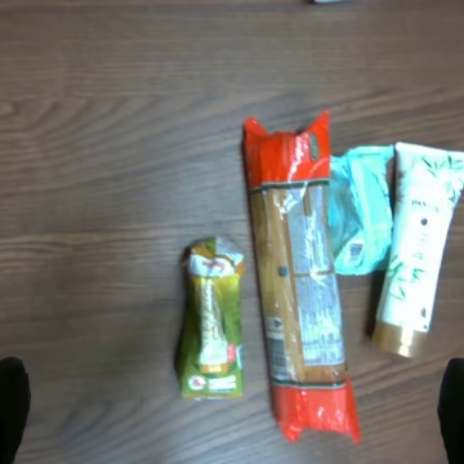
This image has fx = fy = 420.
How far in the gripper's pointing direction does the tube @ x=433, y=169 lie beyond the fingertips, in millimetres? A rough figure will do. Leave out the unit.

330

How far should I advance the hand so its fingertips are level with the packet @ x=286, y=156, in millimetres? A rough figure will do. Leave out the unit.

290

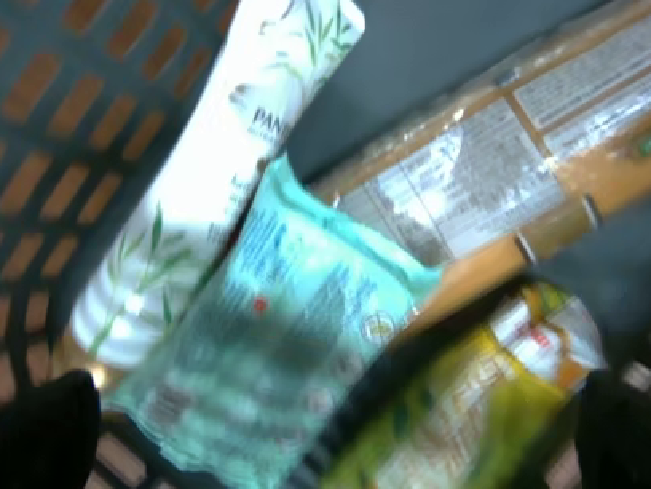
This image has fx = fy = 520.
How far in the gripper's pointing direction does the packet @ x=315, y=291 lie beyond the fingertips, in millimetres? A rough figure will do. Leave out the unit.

92

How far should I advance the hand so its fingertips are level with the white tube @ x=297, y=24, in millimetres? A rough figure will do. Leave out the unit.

144

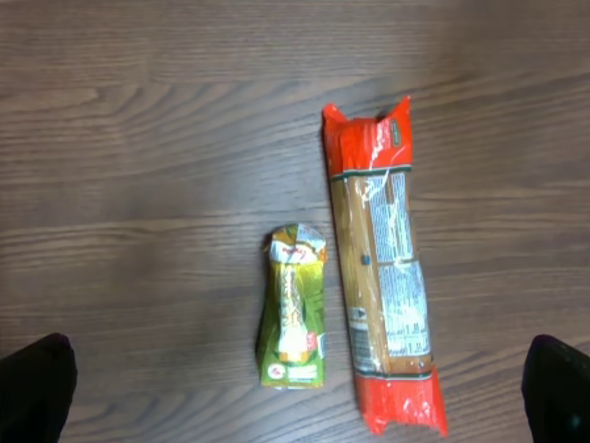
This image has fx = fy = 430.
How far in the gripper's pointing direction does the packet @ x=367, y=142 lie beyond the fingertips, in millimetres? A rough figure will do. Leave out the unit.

288

